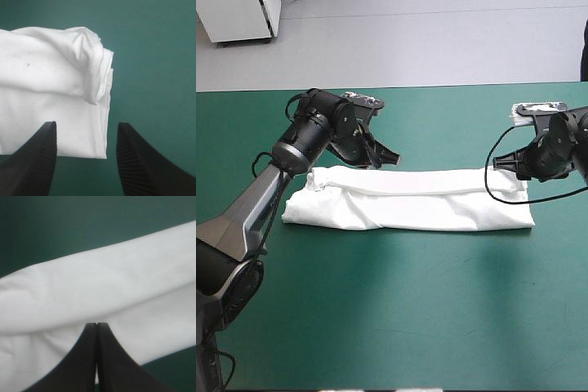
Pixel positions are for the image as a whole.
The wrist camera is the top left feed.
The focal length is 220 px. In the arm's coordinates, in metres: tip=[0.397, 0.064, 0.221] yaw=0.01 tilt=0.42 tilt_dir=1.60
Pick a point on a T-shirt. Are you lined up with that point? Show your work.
T-shirt: at (11, 96)
Where the gripper would land: (86, 114)
Error right in the picture ~ -0.079 m
Error up in the picture ~ 0.020 m
Picture right, in the arm's axes = (cos(yaw), sin(yaw)) = (cos(0.01), sin(0.01)) = (1.000, 0.010)
Picture up, in the arm's axes = (-sin(yaw), cos(yaw)) = (-0.010, 1.000)
Move = error right * picture right + error up * picture up = -0.079 * (1.000, 0.010) + 0.020 * (-0.010, 1.000) = (-0.079, 0.019) m
New position = tip + move = (0.397, 0.064) + (-0.079, 0.019) = (0.318, 0.083) m
Distance to move = sqrt((-0.079)**2 + 0.019**2) = 0.081 m
Lined up (within 0.02 m)? 0.081 >= 0.02, so no
